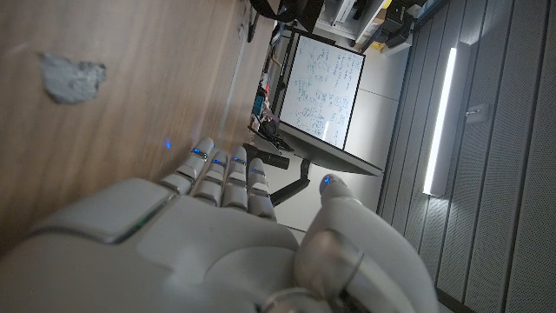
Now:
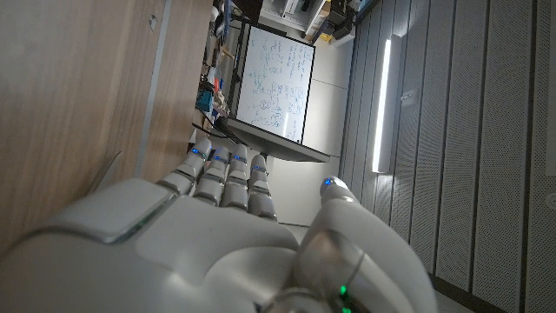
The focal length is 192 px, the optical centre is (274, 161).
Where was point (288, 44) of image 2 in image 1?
[337, 53]
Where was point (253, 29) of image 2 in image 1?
[302, 38]
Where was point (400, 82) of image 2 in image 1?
[465, 94]
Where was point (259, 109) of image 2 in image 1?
[301, 117]
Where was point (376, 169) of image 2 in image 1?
[428, 191]
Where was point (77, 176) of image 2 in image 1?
[182, 160]
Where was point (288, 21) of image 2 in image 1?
[338, 30]
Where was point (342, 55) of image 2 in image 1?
[395, 64]
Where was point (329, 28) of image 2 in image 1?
[382, 36]
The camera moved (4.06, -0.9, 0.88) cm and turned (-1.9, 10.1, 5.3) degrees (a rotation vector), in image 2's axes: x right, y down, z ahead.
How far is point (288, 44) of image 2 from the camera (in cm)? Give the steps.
Match in image 1: (337, 53)
Lens distortion: small, but non-square pixels can throw off triangulation
Estimated depth ≈ 215.8 cm
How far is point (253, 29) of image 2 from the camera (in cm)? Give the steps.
Match in image 1: (302, 38)
Lens distortion: small, but non-square pixels can throw off triangulation
Estimated depth ≈ 207.5 cm
